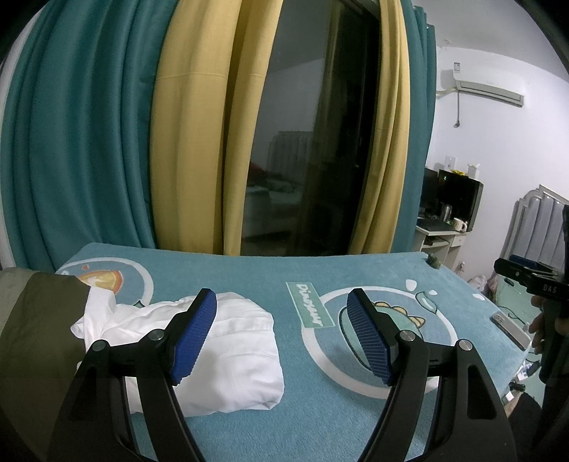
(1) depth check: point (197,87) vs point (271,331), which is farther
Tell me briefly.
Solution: That would be point (197,87).
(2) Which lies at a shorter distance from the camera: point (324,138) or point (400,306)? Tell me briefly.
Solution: point (400,306)
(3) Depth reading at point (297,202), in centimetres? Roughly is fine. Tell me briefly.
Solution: I'd say 126 centimetres.
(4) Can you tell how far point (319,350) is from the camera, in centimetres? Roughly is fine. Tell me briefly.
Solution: Its depth is about 33 centimetres.
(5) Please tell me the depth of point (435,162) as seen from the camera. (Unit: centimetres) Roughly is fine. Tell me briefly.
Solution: Estimated at 168 centimetres.
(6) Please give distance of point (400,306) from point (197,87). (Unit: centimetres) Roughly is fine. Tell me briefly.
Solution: Around 73 centimetres.
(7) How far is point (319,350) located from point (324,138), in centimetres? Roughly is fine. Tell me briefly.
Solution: About 116 centimetres.
